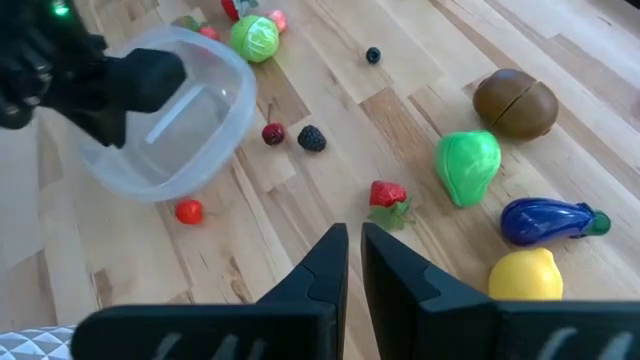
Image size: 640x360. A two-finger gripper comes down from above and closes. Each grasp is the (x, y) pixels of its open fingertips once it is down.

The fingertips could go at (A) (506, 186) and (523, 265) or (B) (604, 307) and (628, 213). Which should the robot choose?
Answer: A

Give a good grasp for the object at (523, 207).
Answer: [[533, 188], [557, 255]]

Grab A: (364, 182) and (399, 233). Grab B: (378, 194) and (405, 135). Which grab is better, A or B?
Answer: A

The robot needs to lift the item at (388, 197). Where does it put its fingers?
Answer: [[357, 203], [420, 209]]

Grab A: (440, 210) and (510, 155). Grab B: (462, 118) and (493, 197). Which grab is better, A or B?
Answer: A

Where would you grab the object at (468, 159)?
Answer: [[420, 150], [500, 195]]

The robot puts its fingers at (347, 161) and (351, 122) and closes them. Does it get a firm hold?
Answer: No

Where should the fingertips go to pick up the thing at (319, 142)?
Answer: [[310, 161], [317, 122]]

